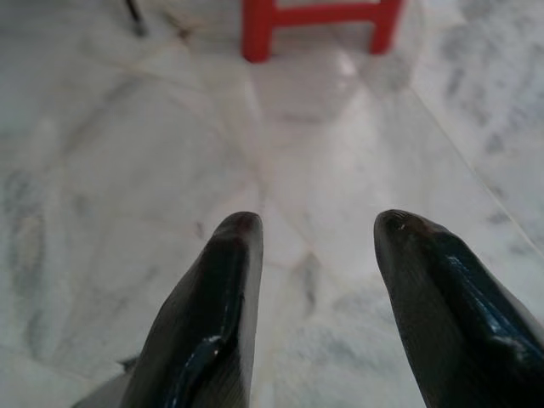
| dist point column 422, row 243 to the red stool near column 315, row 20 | 79.1 cm |
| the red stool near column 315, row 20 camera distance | 75.1 cm |
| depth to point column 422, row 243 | 7.2 cm |
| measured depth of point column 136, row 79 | 83.7 cm |
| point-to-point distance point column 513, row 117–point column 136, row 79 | 90.4 cm |
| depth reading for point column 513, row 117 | 80.7 cm |
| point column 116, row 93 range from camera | 83.1 cm |
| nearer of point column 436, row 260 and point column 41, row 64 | point column 436, row 260 |
